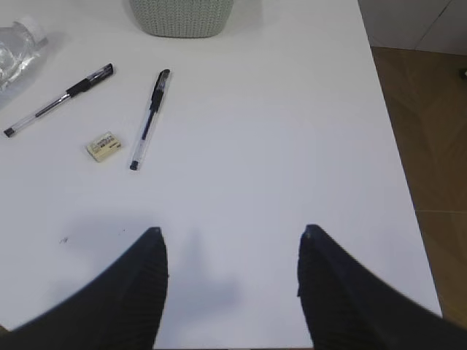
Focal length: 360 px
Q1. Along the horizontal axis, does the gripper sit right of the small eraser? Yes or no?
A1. Yes

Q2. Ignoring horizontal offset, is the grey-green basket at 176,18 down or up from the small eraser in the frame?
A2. up

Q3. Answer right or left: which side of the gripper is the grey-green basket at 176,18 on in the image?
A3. left

